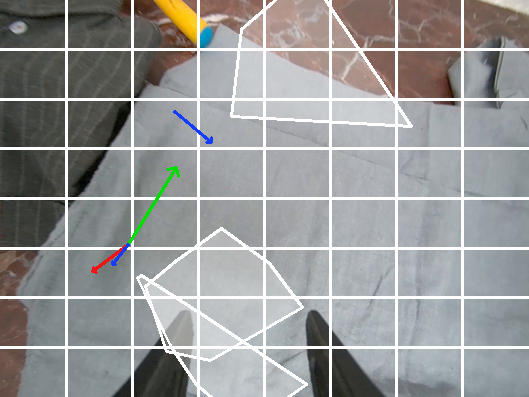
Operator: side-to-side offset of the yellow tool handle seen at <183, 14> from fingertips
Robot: 70 millimeters left
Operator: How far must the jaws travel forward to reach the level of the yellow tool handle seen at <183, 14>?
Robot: approx. 251 millimeters
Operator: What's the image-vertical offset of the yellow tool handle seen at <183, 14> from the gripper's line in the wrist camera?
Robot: 147 millimeters up
